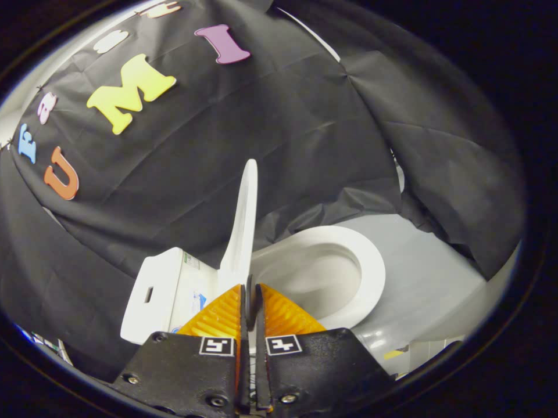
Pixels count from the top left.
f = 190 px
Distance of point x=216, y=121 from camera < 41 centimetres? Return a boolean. False
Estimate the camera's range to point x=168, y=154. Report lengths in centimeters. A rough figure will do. 75 centimetres.
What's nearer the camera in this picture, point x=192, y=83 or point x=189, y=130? Point x=192, y=83.
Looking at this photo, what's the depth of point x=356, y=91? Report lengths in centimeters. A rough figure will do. 60 centimetres.
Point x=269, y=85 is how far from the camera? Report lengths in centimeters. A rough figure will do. 66 centimetres.
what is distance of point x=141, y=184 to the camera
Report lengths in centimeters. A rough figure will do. 79 centimetres.
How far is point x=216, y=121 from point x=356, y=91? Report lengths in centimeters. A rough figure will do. 65 centimetres.
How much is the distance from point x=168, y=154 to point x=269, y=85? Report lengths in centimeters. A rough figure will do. 61 centimetres.
